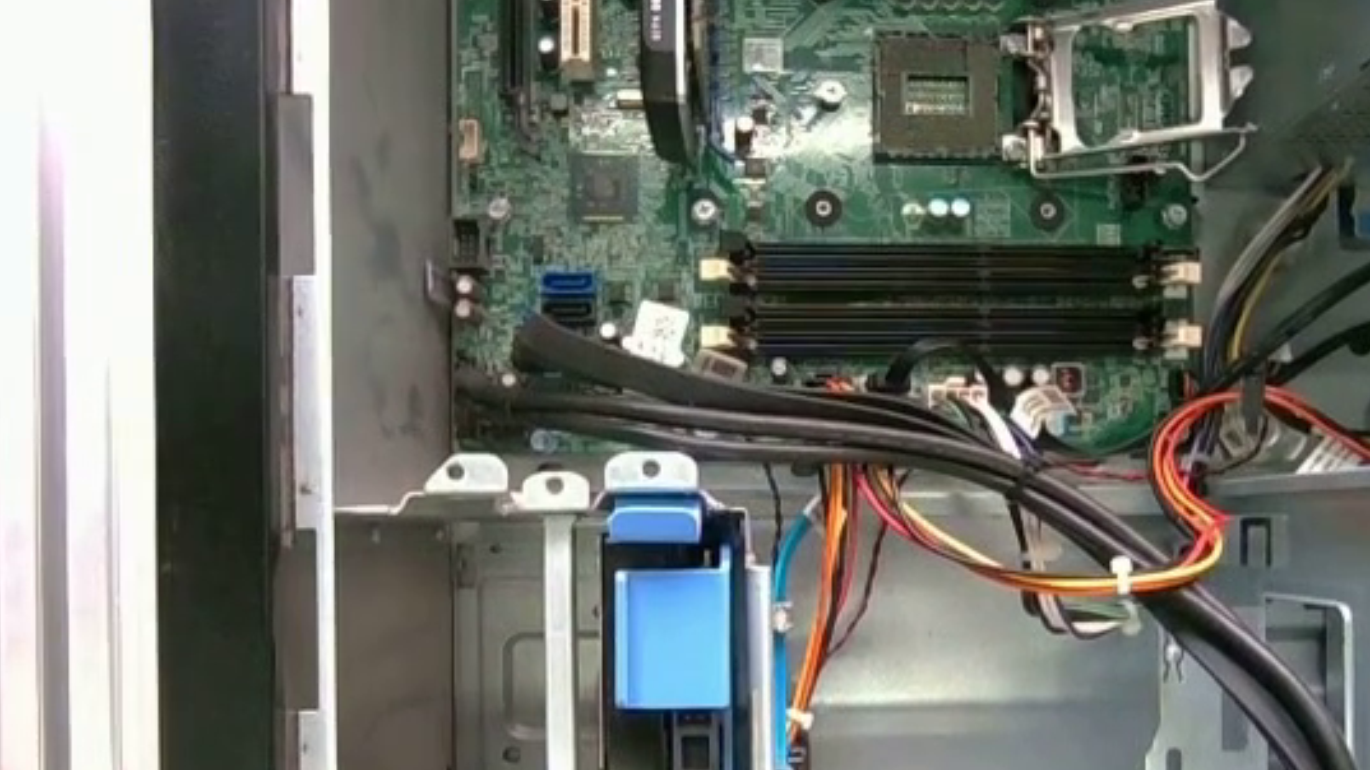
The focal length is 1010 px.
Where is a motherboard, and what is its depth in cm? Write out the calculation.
Position in the image: (741, 144)
Edge pixels: (454, 172), (1189, 182)
Size in pixels = sqrt((1189 - 454)**2 + (182 - 172)**2) = 735 px
Real size ~ 24.2 cm
Distance = focal length * real size / size in pixels = 1010 * 24.2 / 735 = 33.3 cm
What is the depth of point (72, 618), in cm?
33.8
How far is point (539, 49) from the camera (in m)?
0.32
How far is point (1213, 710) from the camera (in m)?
0.30
